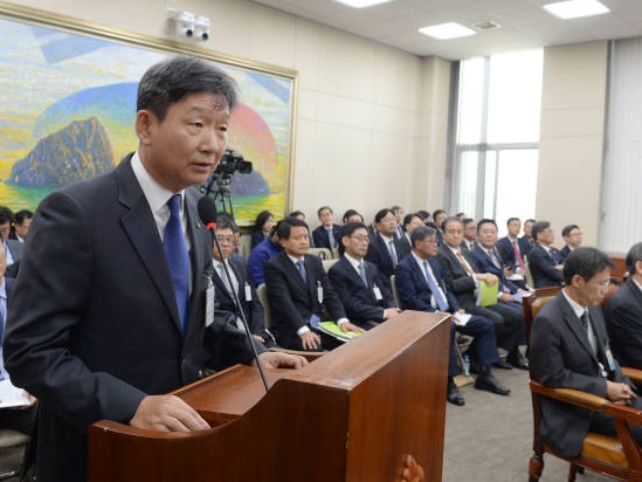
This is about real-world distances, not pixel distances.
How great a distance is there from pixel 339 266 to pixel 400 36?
5843 millimetres

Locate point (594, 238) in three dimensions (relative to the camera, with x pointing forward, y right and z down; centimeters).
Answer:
(902, 441, -5)

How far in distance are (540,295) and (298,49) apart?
249 inches

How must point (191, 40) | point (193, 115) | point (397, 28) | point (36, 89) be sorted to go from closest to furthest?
point (193, 115)
point (36, 89)
point (191, 40)
point (397, 28)

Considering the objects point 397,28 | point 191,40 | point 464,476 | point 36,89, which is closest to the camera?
point 464,476

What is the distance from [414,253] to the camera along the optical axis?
5.00m

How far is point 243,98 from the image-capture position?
7783 millimetres

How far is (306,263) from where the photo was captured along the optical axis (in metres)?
4.46

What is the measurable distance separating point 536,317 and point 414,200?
800 cm

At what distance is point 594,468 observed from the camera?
2476 millimetres

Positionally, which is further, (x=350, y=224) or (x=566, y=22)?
(x=566, y=22)

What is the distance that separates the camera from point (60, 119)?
6.13m

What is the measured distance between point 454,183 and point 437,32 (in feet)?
9.61

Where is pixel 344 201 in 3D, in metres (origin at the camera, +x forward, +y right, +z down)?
(9.31, 0.39, -0.65)

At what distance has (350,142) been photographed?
938cm

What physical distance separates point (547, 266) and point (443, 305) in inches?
80.9

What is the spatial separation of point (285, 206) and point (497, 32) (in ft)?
14.1

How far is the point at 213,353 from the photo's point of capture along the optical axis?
4.54 ft

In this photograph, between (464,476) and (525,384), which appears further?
(525,384)

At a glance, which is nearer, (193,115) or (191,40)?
(193,115)

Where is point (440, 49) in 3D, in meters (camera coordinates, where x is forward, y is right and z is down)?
(9.89, 2.09, -3.36)

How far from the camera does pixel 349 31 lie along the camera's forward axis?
9055mm

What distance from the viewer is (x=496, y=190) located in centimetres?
1039
